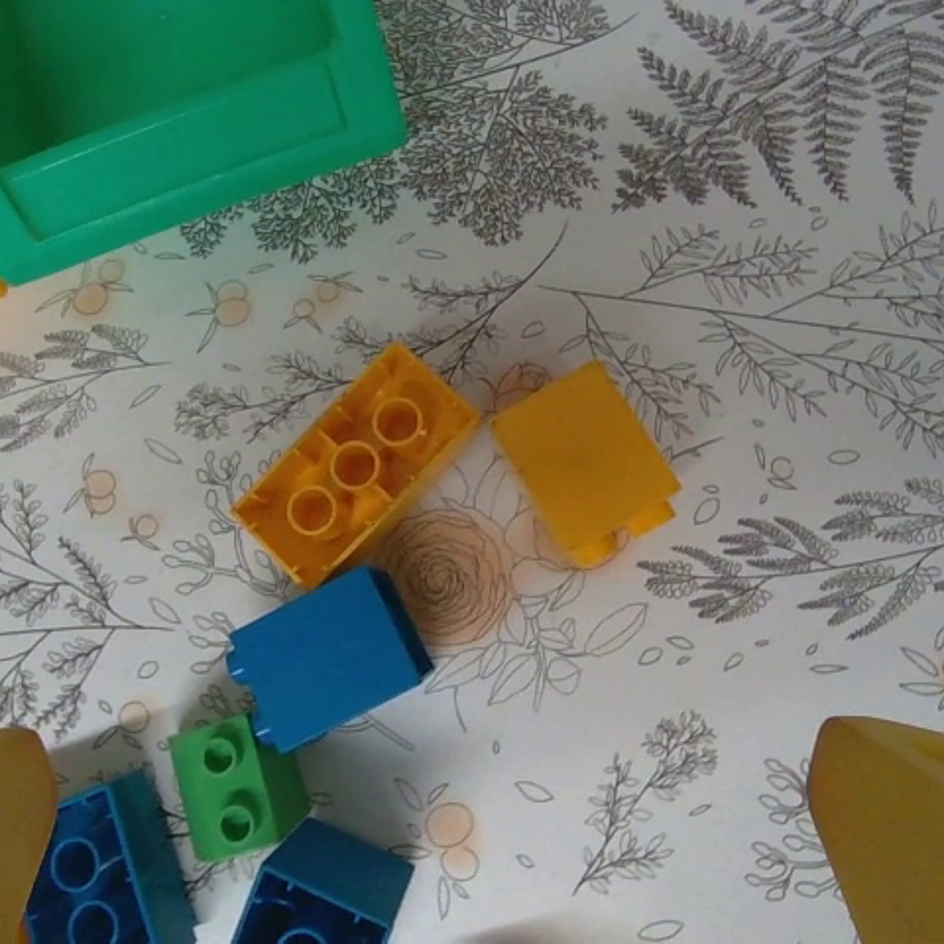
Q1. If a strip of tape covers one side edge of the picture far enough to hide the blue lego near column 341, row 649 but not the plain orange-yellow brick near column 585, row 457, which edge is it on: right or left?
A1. left

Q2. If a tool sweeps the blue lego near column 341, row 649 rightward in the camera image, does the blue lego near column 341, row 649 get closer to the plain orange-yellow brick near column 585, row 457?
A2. yes

